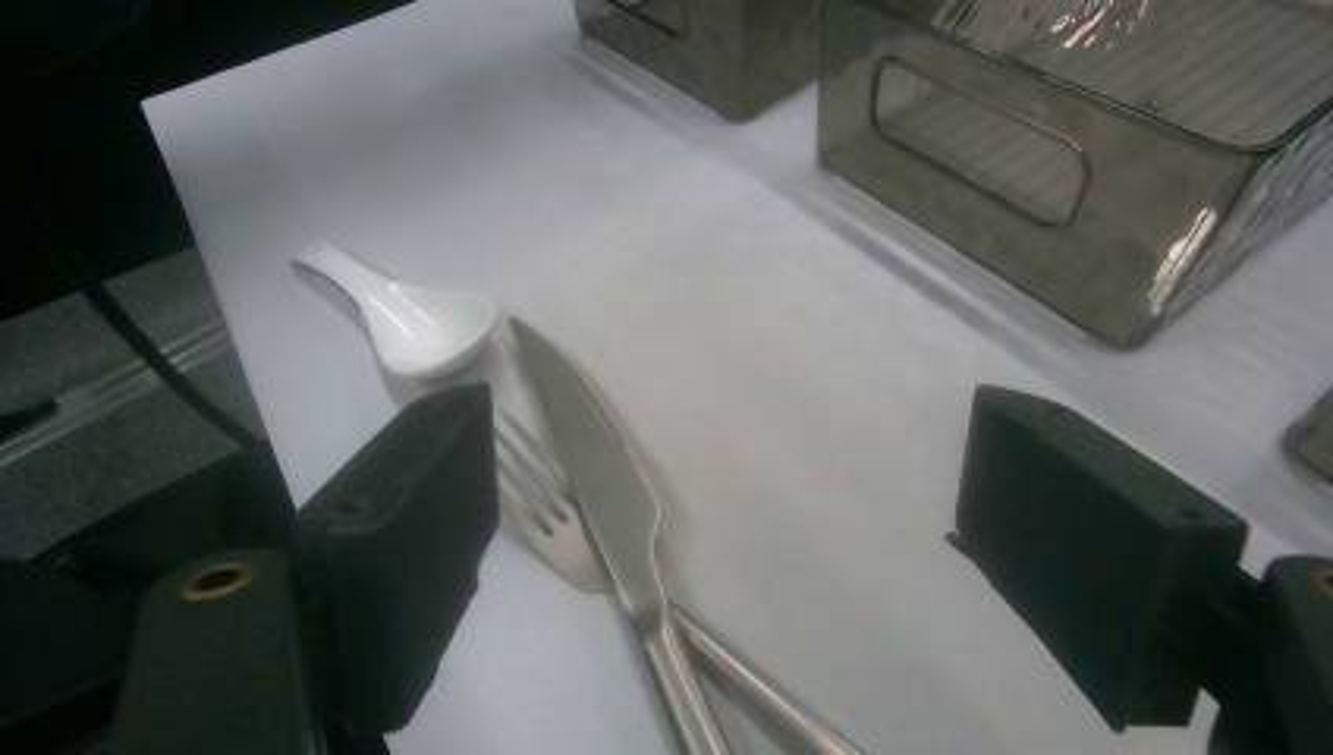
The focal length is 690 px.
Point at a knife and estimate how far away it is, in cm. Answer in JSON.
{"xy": [614, 492], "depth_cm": 20.2}
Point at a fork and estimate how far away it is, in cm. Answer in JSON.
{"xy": [539, 501], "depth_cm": 21.4}
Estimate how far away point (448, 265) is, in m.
0.289
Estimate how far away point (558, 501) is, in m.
0.212
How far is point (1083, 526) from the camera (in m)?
0.076
